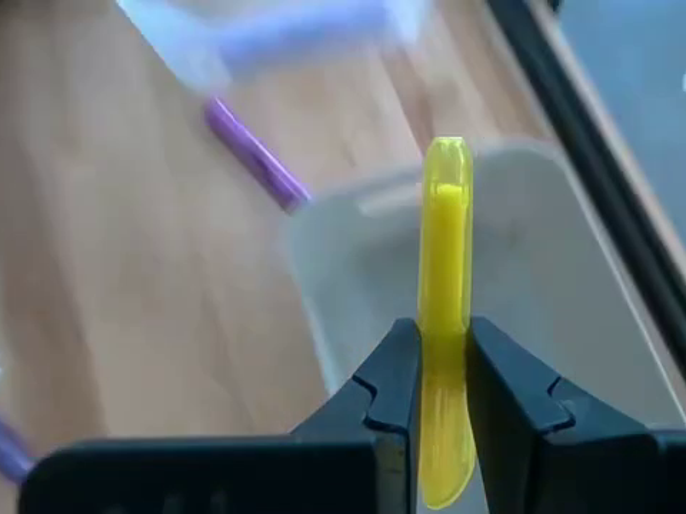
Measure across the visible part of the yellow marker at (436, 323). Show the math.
Actual size ≈ 1.1 cm
Edges: (418, 323), (469, 323)
Apparent size = 469 - 418 = 51 px
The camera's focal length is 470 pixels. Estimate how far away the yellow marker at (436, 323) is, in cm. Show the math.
Distance = focal length · actual size / apparent size = 470 · 1.1 / 51 = 10.1 cm
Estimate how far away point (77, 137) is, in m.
0.298
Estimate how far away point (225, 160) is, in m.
0.300
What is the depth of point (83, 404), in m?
0.248
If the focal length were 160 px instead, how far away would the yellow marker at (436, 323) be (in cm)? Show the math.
Distance = focal length · actual size / apparent size = 160 · 1.1 / 51 = 3.5 cm
